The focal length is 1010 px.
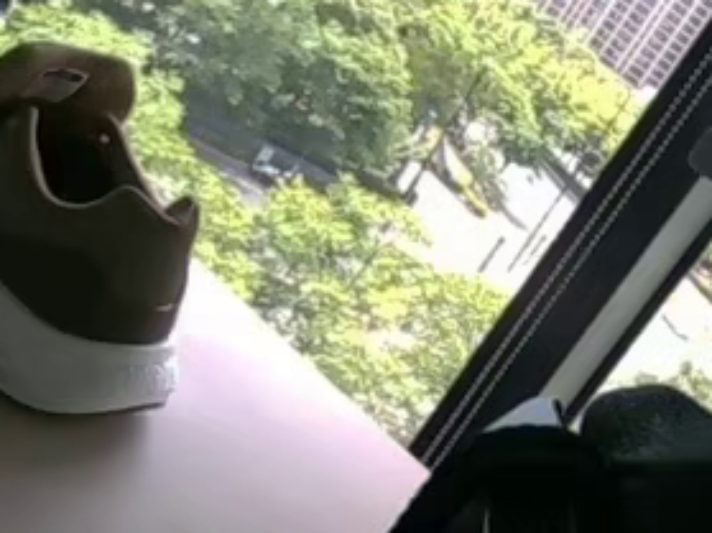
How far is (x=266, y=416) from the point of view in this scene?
1.890ft

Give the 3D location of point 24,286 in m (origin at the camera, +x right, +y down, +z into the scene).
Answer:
(-0.139, 0.010, 0.450)

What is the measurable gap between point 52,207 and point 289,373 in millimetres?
255

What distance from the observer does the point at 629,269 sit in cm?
75.3

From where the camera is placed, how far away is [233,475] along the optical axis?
50.4 cm

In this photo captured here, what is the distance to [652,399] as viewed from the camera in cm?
8.2

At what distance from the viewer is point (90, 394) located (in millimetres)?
443

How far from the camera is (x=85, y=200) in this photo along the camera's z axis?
47.9 cm

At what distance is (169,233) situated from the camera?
1.453 feet

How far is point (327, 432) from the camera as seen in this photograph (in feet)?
1.995

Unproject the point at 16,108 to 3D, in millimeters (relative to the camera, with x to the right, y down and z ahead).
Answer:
(-144, -67, 466)

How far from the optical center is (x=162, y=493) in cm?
46.2

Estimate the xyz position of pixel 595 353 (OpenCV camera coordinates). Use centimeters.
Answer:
(19.6, 7.0, 80.0)
